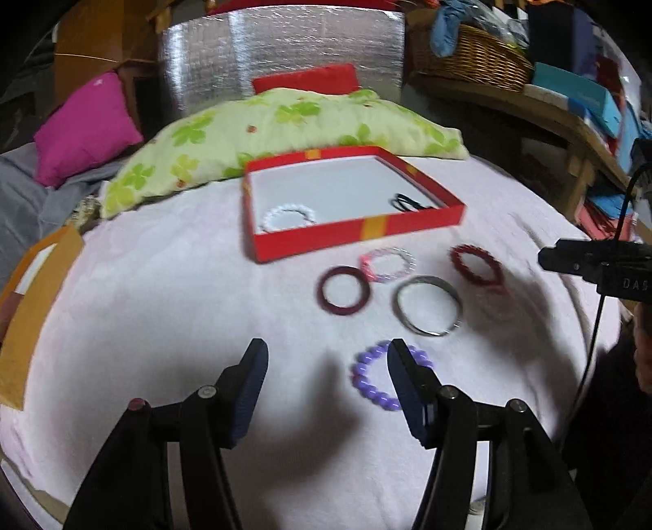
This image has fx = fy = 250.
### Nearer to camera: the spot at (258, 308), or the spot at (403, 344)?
spot at (403, 344)

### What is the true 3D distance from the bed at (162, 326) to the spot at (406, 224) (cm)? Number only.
27.7

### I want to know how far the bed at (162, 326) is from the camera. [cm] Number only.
19.5

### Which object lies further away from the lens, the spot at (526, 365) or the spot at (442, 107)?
spot at (442, 107)

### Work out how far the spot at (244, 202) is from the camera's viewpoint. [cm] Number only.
35.5

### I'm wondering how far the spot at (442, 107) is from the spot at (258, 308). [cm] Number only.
127.3

